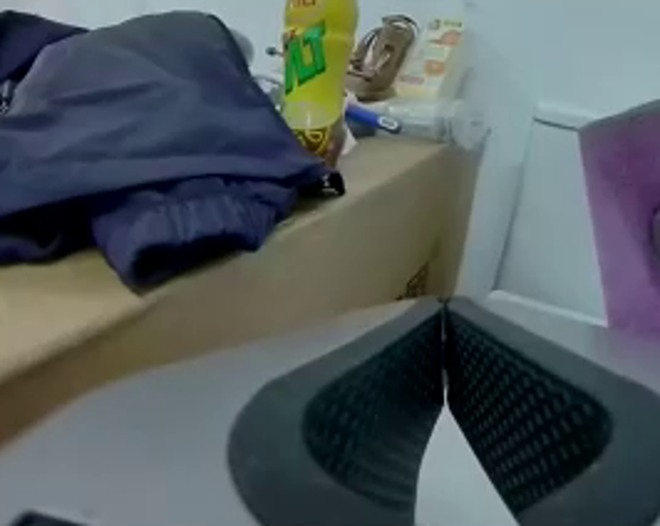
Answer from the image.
[request] How much distance separates the camera from the cloth at [638, 167]? A rough figure will do. Don't use digits.
[reply] five inches
[request] How far is the spot at [638, 88] from where the picture was taken? A rough figure will do. Don't use digits.
[reply] eighteen inches
[request] dist the cloth at [638, 167] to the yellow bottle at [313, 60]? A rough figure will do. Don't use digits.
[reply] ten inches
[request] Tell me: the spot at [544, 189] or the yellow bottle at [313, 60], which is nearer the camera?
[reply] the yellow bottle at [313, 60]
[request] From the camera, how far is the spot at [100, 231]? A rough figure will do. Don't use digits.
[reply] seven inches
[request] Depth estimate for the spot at [192, 63], please. A rough figure will do. Don't use digits.
[reply] ten inches
